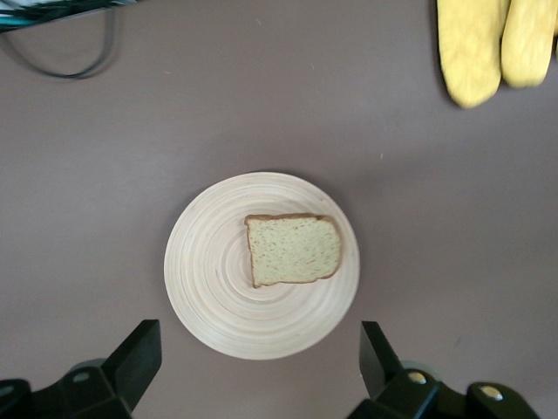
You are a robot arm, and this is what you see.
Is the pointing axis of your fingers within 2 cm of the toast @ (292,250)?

No.

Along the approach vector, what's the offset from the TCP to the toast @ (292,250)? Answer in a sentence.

The forward offset of the toast @ (292,250) from the gripper's fingertips along the tool axis is 35.8 cm.

